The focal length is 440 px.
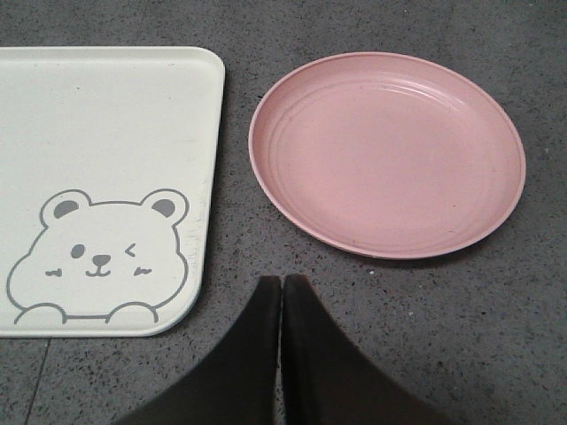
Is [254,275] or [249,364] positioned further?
[254,275]

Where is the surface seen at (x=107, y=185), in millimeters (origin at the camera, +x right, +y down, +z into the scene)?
(-133, -10, 330)

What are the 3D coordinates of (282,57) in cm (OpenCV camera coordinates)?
(-0.3, -13.5, 41.9)

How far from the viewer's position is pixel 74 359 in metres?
0.26

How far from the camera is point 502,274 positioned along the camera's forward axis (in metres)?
0.29

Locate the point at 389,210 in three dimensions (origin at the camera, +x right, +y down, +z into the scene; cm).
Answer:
(7.4, 0.8, 31.5)

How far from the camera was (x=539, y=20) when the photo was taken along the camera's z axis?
17.93 inches

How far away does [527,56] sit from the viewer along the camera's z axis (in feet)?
1.39

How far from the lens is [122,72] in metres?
0.40

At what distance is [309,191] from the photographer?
1.061 ft

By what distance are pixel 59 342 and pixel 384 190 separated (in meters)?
0.24

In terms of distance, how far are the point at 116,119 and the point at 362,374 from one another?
1.136 feet

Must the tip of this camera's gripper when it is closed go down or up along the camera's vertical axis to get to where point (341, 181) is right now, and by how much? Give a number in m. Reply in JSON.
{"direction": "up", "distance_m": 0.044}

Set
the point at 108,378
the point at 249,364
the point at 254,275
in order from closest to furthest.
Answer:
the point at 249,364
the point at 108,378
the point at 254,275

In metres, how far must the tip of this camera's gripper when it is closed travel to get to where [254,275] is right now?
0.17

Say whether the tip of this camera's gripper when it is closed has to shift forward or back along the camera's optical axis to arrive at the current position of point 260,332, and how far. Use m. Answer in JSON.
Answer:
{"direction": "back", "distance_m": 0.034}

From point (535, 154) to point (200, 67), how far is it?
29.2 cm

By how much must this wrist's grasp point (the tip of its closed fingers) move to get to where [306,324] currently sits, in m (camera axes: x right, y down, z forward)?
(0.004, -0.004, -0.030)

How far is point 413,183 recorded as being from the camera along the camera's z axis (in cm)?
32.8

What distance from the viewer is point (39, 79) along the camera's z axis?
1.299 ft

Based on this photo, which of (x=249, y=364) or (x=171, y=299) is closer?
(x=249, y=364)

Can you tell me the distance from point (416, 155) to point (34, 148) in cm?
30.1

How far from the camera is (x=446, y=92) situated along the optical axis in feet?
1.20

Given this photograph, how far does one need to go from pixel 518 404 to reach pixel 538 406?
0.035 feet

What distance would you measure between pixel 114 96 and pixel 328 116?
186 millimetres

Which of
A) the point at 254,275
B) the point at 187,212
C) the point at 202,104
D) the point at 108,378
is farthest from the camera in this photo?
the point at 202,104
